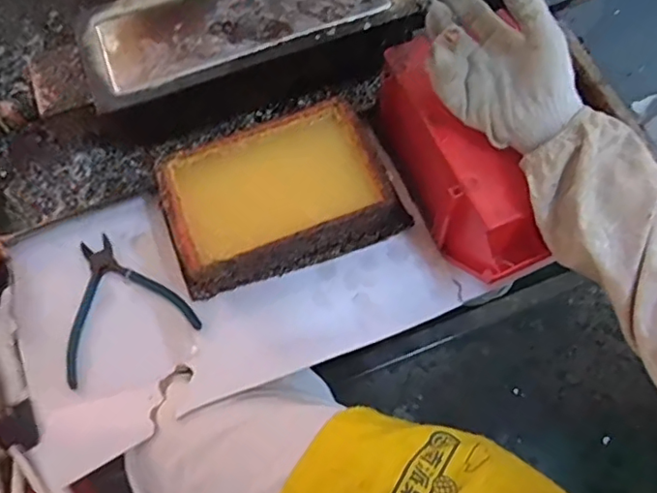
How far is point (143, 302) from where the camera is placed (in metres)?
0.570

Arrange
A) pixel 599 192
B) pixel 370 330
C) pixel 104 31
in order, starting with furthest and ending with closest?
pixel 104 31, pixel 370 330, pixel 599 192

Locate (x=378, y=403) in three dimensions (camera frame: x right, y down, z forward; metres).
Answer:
(0.110, 0.340, 1.262)

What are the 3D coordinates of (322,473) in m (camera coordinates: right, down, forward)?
(-0.004, 0.178, 0.460)

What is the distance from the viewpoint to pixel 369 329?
54.9 centimetres

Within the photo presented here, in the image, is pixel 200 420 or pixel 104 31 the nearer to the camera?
pixel 200 420

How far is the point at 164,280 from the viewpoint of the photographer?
57.6cm

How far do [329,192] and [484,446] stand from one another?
0.282m

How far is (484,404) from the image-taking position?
127.8 centimetres

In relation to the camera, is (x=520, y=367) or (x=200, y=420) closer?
(x=200, y=420)

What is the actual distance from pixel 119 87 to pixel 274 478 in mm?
401

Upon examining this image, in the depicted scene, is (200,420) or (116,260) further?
(116,260)

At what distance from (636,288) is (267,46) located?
0.403 m

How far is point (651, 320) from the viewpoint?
400 mm

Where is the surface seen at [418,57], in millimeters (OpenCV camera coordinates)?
(84, -176, 531)

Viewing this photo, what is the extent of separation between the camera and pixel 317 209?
23.73 inches

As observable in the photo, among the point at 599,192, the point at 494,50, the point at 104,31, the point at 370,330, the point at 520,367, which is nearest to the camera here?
the point at 599,192

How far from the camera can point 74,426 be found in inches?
20.48

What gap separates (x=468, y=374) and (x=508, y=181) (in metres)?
0.897

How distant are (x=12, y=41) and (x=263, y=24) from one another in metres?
0.335

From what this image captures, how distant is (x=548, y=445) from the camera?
1.244m

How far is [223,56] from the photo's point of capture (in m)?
0.587

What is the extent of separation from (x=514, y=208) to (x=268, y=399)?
10.65 inches
